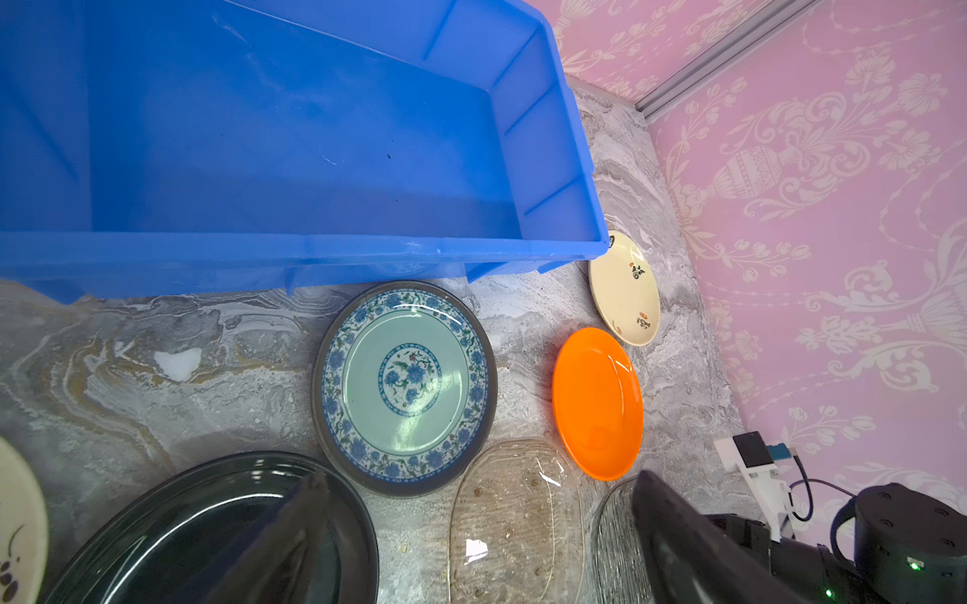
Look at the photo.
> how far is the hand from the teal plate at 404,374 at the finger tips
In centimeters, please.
18.5 centimeters
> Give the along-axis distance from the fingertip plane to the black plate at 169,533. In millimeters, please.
40 millimeters
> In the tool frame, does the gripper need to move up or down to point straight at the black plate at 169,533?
Down
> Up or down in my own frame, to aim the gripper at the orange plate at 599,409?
Down
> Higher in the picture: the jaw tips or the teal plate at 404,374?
The teal plate at 404,374
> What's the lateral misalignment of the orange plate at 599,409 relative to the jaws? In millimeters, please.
Right 138 millimeters
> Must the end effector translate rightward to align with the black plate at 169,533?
No
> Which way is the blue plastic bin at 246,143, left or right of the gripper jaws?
Left
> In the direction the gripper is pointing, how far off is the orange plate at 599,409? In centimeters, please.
23.0 centimeters
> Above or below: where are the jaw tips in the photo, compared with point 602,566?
Above
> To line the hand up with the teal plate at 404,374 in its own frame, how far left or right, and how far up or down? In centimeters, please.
Left 6.0 centimeters / down 8.6 centimeters
